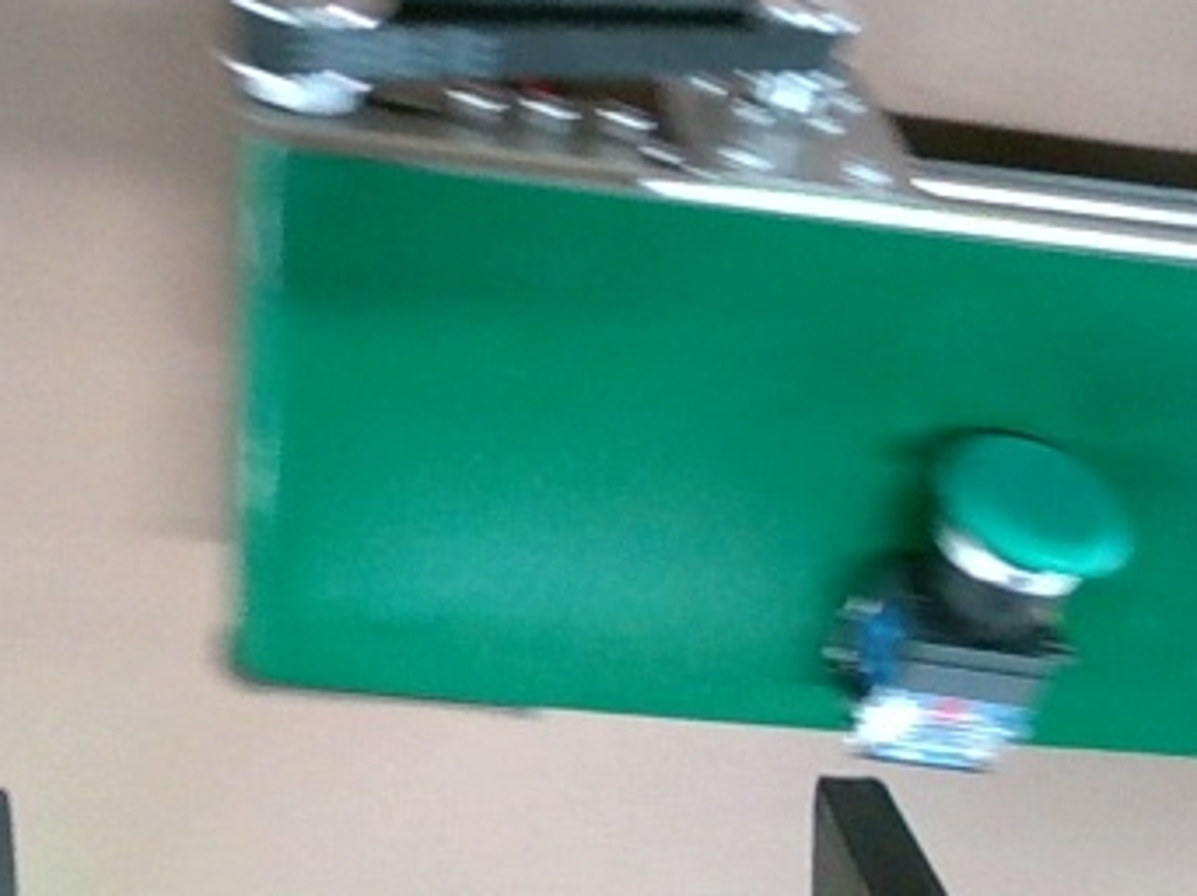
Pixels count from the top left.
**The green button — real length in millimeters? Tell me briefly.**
Roughly 44mm at its longest.

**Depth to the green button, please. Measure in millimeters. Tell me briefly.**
Somewhere near 288mm.

